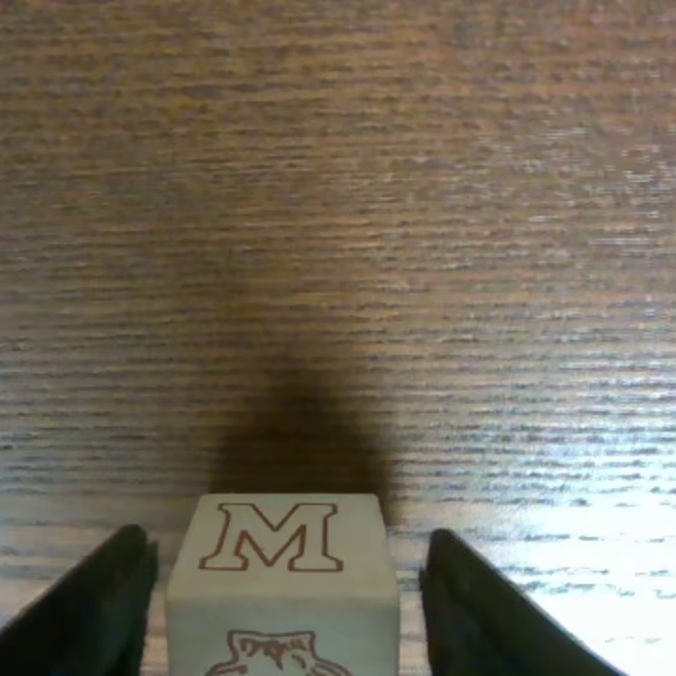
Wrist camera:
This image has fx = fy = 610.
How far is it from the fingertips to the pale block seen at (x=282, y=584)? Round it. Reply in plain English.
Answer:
The gap between the jaw tips and the pale block seen at (x=282, y=584) is about 0.02 m.
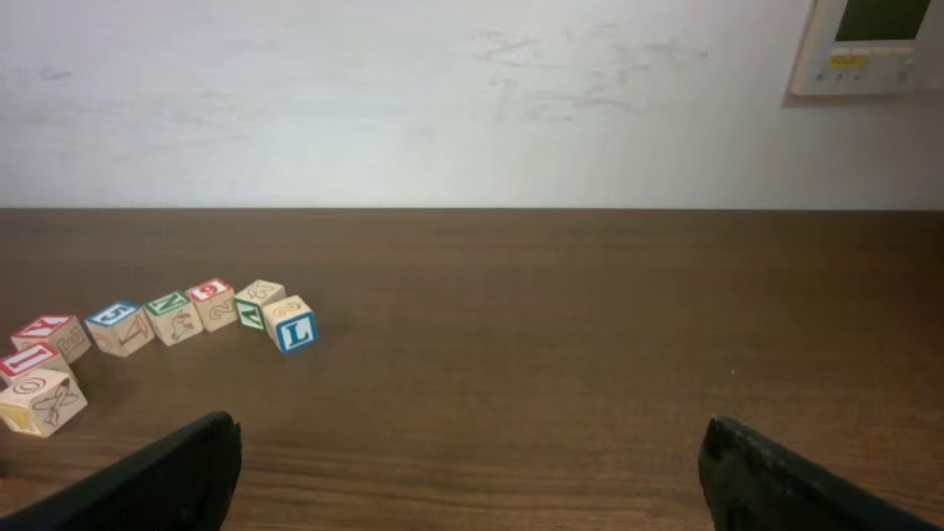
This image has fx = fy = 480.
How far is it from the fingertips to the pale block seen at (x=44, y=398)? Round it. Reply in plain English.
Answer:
The gap between the jaw tips and the pale block seen at (x=44, y=398) is about 0.35 m.
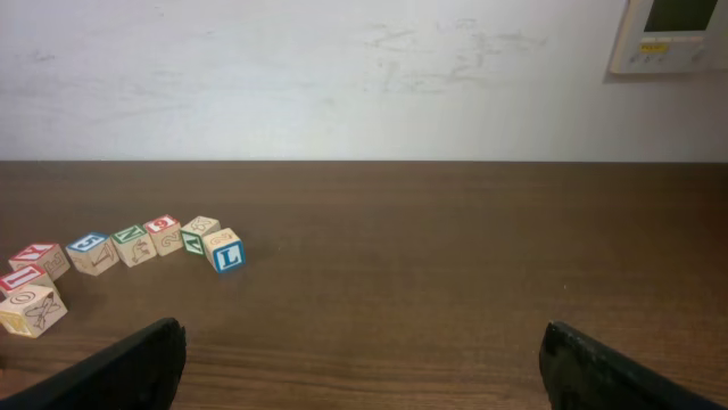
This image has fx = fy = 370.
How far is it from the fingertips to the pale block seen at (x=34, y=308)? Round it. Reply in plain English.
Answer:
The gap between the jaw tips and the pale block seen at (x=34, y=308) is about 0.35 m.
